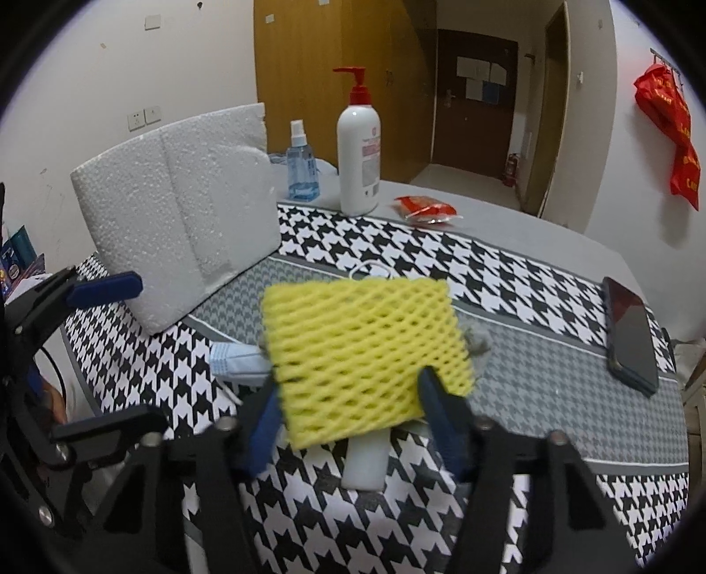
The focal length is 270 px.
Question: What distance separates the spot at pixel column 182, row 317 from the camera?
Answer: 21.6cm

Question: When you look at this picture and think about how far things are from the camera, which would you say is nearer, the spot at pixel column 224, row 186 or the spot at pixel column 538, row 193?
Answer: The spot at pixel column 224, row 186

Question: How far does the camera sit from the spot at pixel column 462, row 311?
Answer: 21.6cm

